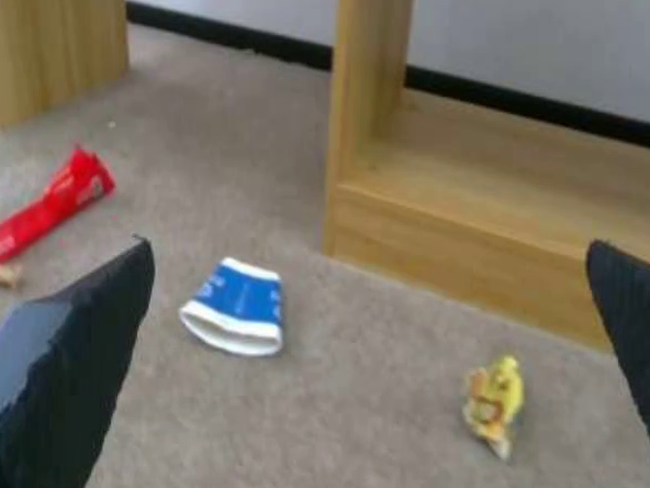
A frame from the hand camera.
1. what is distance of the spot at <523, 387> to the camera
About 0.60 m.
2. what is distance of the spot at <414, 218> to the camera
About 0.70 m.
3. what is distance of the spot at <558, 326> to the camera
About 0.66 m.
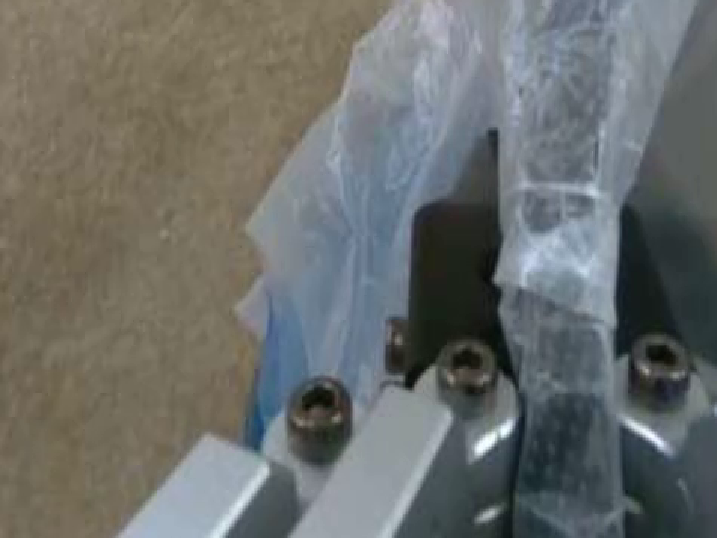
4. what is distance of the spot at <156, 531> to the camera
About 0.08 m.
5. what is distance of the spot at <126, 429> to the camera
About 0.36 m.
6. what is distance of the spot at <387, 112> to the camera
About 0.16 m.
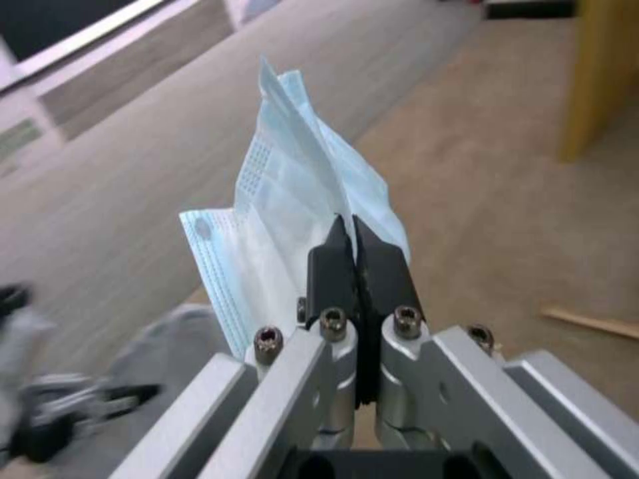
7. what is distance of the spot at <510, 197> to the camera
About 0.73 m.
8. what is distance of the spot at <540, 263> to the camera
About 0.61 m.
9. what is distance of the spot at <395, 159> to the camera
About 0.96 m.
